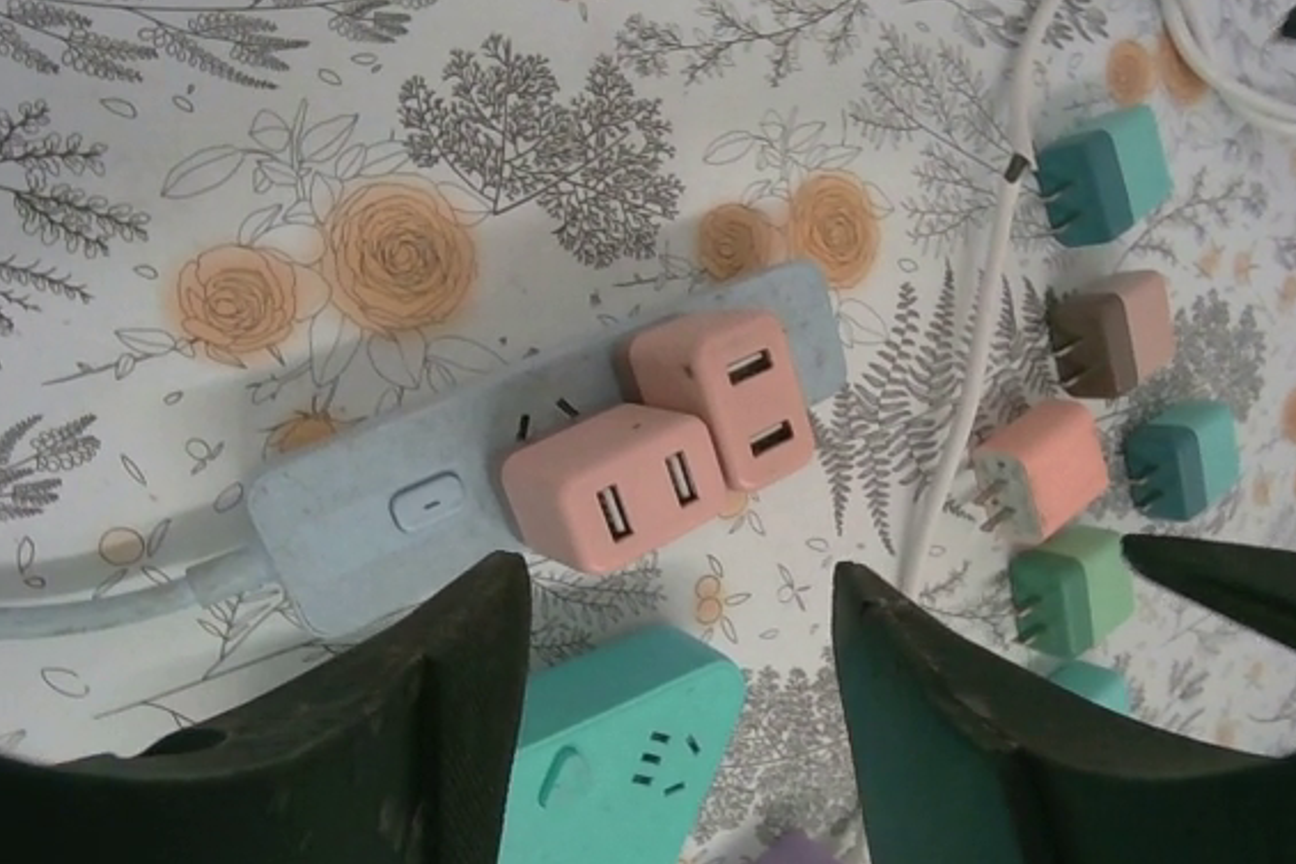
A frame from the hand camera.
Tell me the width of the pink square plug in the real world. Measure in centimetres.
The true width of the pink square plug is 5.0 centimeters.
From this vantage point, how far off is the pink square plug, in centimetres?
In camera coordinates, the pink square plug has a depth of 20.1 centimeters.
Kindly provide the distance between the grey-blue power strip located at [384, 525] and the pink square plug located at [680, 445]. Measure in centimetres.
The Euclidean distance from the grey-blue power strip to the pink square plug measures 7.5 centimeters.
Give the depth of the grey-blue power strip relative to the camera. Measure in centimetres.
The range from the camera to the grey-blue power strip is 21.7 centimeters.
